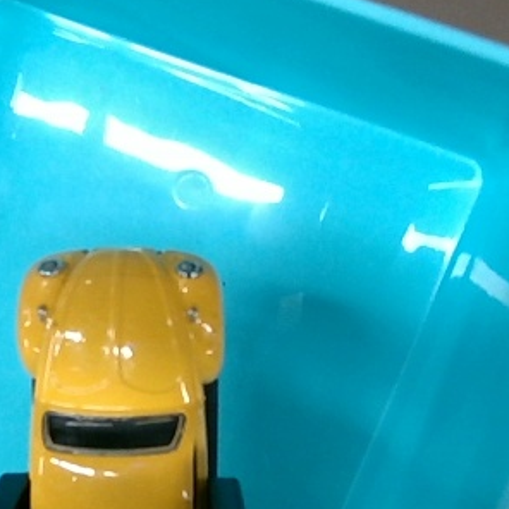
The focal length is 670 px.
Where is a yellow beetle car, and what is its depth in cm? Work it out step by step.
Pixel: (117, 325)
Edge pixels: (31, 465), (214, 465)
Apparent size = 214 - 31 = 183 px
True size ≈ 4.0 cm
Distance from the camera = focal length * true size / apparent size = 670 * 4.0 / 183 = 14.6 cm
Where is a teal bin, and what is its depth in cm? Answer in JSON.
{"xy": [14, 76], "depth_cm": 28.5}
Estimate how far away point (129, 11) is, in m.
0.238
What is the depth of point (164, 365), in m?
0.144
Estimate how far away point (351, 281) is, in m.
0.277
